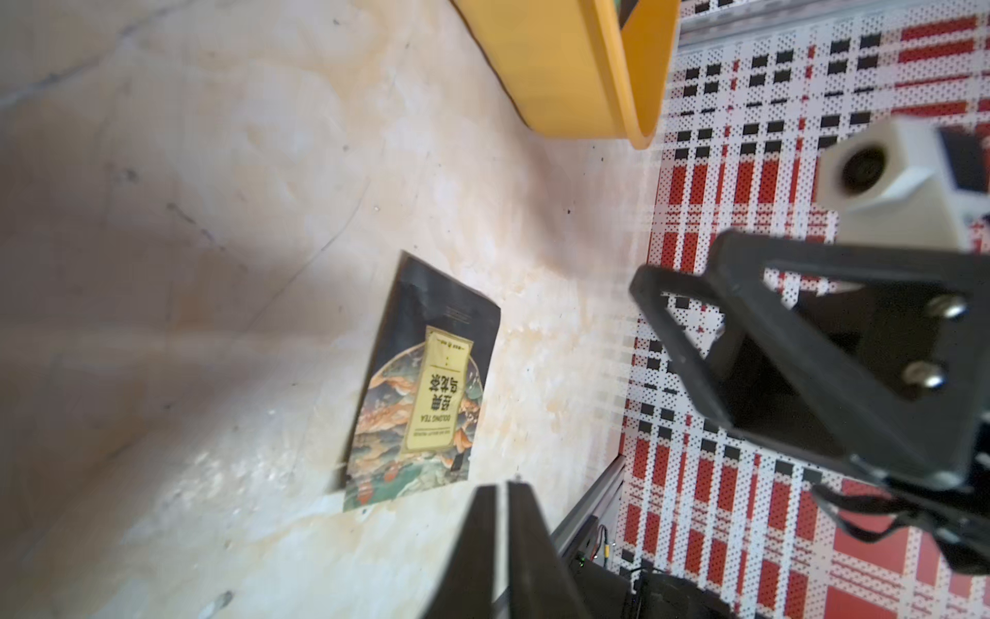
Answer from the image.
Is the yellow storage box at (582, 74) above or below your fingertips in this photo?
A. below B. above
B
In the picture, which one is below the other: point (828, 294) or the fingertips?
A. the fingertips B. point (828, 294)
A
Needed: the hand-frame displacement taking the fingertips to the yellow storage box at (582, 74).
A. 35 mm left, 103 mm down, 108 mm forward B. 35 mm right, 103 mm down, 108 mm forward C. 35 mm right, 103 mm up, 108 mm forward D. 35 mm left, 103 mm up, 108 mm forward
C
